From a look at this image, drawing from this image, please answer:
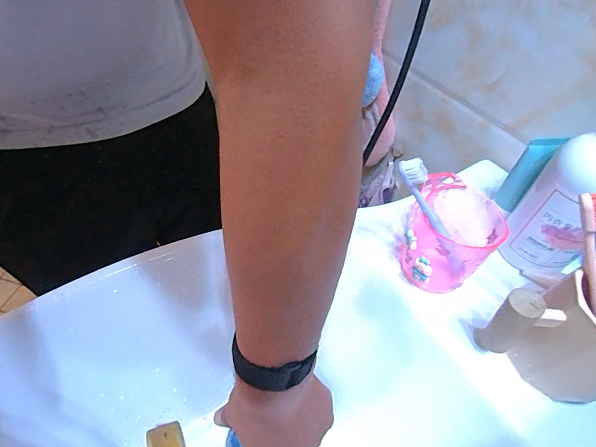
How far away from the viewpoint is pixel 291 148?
13.9 cm

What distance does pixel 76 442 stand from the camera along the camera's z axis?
339 mm

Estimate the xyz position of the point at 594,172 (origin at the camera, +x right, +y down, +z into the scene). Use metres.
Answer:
(0.230, -0.039, 0.248)

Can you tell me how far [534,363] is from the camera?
0.262 meters

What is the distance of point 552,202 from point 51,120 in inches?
20.01

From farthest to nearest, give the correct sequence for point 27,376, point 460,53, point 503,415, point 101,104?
1. point 460,53
2. point 101,104
3. point 27,376
4. point 503,415

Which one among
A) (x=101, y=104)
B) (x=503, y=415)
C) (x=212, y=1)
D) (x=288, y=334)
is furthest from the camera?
(x=101, y=104)

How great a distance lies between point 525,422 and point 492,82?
0.371m

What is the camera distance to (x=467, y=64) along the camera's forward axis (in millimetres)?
421

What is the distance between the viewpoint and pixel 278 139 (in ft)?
0.454

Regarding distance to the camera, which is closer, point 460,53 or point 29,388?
point 29,388

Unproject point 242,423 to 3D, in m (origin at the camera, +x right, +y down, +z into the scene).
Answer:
(-0.049, 0.176, 0.282)

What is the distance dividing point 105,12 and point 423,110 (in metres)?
0.440

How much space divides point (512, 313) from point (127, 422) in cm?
39.7

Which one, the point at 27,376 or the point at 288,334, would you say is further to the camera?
the point at 27,376

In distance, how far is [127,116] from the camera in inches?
15.64

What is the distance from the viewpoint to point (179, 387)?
1.236 ft

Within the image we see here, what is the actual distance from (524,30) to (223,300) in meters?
0.461

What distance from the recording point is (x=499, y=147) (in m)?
0.426

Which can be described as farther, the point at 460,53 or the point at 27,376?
the point at 460,53

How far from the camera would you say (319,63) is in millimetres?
126

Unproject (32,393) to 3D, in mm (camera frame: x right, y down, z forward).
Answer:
(-270, 173, 326)

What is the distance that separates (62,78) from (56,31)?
0.266 ft
